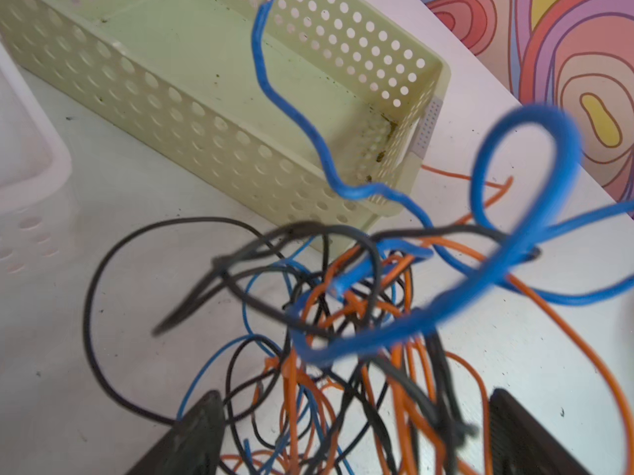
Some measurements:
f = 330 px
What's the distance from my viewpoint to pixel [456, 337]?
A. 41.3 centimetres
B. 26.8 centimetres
B.
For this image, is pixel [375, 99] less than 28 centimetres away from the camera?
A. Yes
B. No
B.
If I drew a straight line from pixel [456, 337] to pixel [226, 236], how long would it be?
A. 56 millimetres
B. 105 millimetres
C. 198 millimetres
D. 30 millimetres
C.
